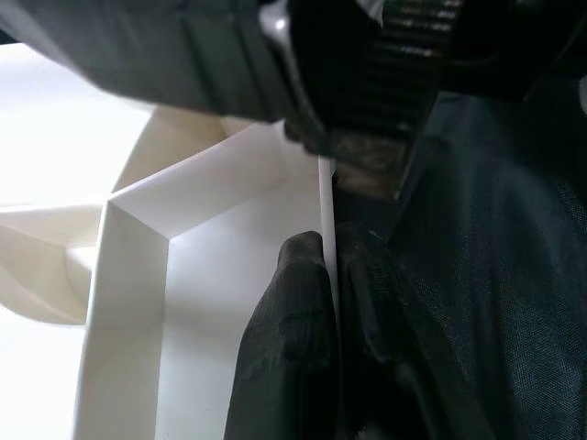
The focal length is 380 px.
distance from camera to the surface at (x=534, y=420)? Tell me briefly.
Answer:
In this image, the depth of the surface at (x=534, y=420) is roughly 111 mm.
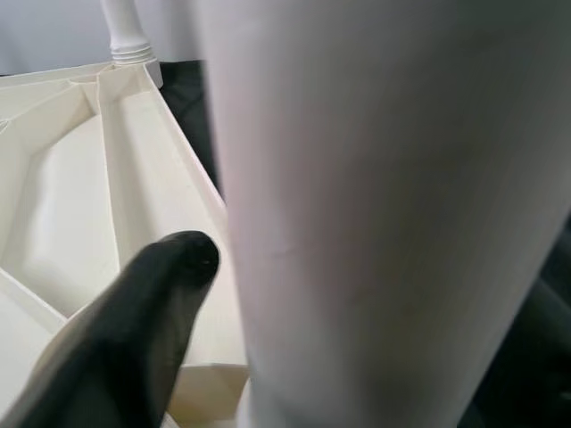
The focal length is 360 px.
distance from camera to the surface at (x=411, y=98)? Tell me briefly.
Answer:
In this image, the depth of the surface at (x=411, y=98) is roughly 42 mm.
